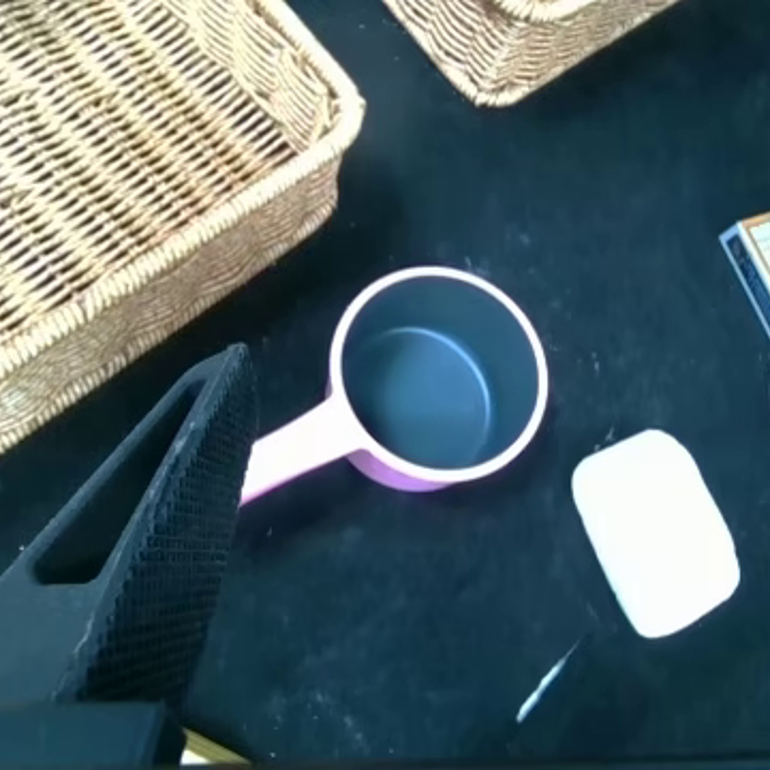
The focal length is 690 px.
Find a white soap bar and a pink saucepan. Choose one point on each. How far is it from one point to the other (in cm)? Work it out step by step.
White soap bar: at (647, 505), depth ≈ 31.4 cm
Pink saucepan: at (428, 413), depth ≈ 31.4 cm
Difference in the image plane ≈ 10.8 cm
Depth difference = 31.4 − 31.4 = 0.0 cm
Distance = √(difference in the image plane² + depth difference²) = √(10.8² + 0.0²) = 10.8 cm
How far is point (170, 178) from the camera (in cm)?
30.9
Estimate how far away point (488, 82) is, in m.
0.360
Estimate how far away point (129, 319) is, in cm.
25.2
